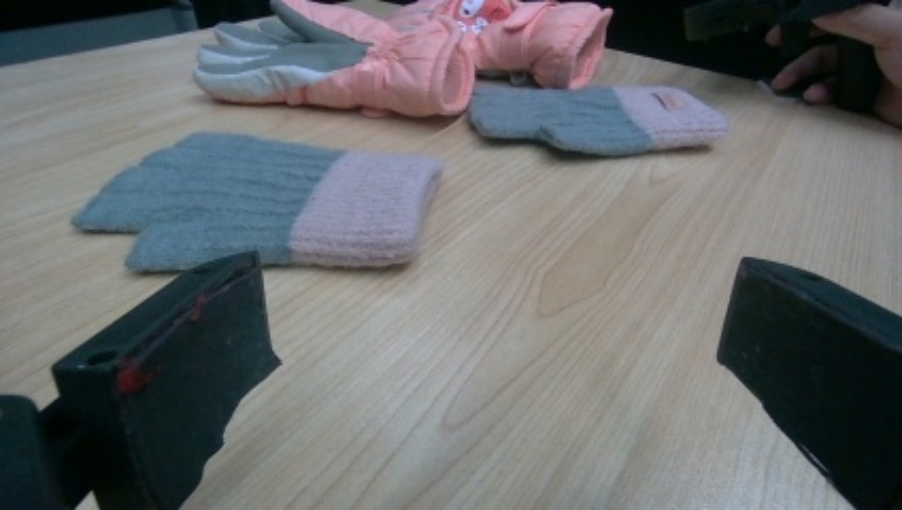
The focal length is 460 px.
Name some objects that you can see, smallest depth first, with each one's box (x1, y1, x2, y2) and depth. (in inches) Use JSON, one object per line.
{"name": "gray knit glove", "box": [72, 134, 442, 272], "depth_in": 8.4}
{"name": "gray knit glove", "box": [470, 85, 728, 155], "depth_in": 11.4}
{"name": "pink winter glove", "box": [194, 0, 474, 117], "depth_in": 12.2}
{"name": "pink winter glove", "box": [387, 0, 613, 89], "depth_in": 12.8}

